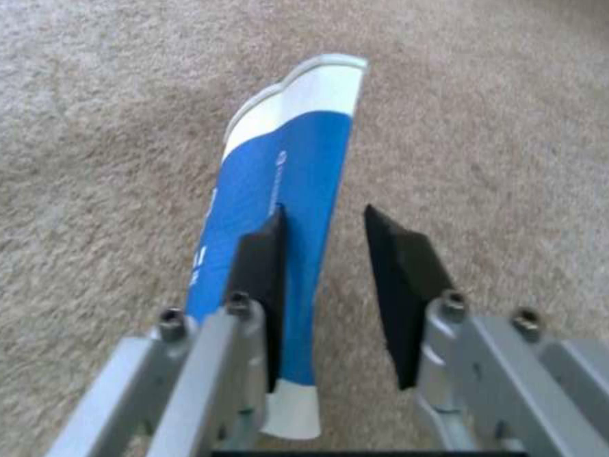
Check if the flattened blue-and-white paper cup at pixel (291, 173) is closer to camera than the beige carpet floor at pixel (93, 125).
yes
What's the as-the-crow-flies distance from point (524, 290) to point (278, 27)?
27.6 cm
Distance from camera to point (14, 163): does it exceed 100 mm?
yes
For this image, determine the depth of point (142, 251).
17.7 cm
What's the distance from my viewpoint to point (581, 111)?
32.6 cm
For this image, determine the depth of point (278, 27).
33.7 cm
